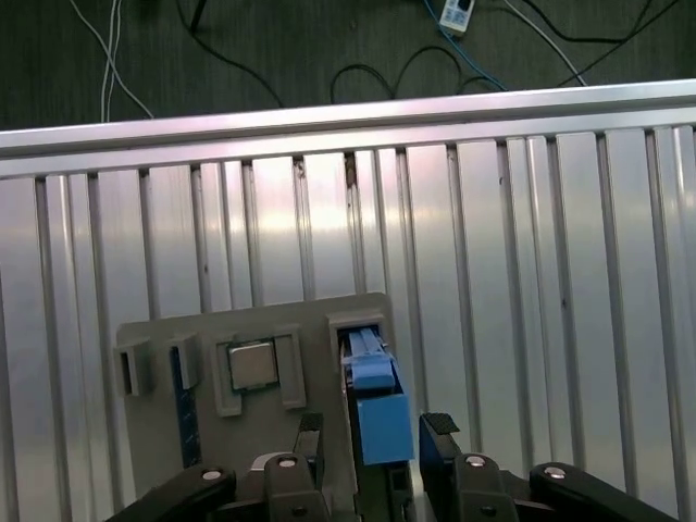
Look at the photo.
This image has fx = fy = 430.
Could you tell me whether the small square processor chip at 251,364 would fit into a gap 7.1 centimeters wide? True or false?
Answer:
true
